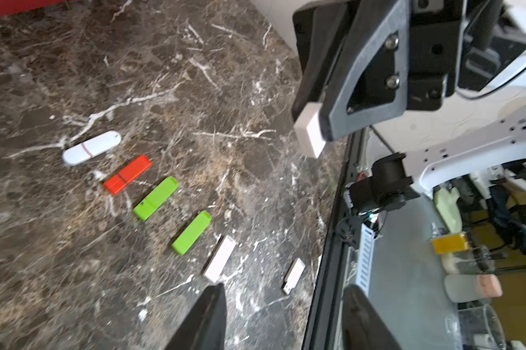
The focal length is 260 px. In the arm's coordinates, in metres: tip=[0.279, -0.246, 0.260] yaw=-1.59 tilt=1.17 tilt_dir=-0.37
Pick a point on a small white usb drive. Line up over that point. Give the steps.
Small white usb drive: pixel (309, 133)
Spot straight below the gripper: (124, 320)
Error right in the picture ≈ -0.001 m
Error up in the picture ≈ 0.057 m
Picture right, in the arm's axes = (cos(yaw), sin(yaw)) = (cos(-1.59), sin(-1.59)) = (-0.019, -1.000)
Picture up, in the arm's axes = (-sin(yaw), cos(yaw)) = (1.000, -0.019)
Move = error right × picture right + error up × picture up = -0.001 × (-0.019, -1.000) + 0.057 × (1.000, -0.019) = (0.057, 0.000) m
Goal = tip + move = (0.279, -0.246) + (0.057, 0.000) = (0.336, -0.246) m
Distance to move = √(0.057² + 0.000²) = 0.057 m
Lined up before moving (within 0.02 m)? 0.057 ≥ 0.02, so no
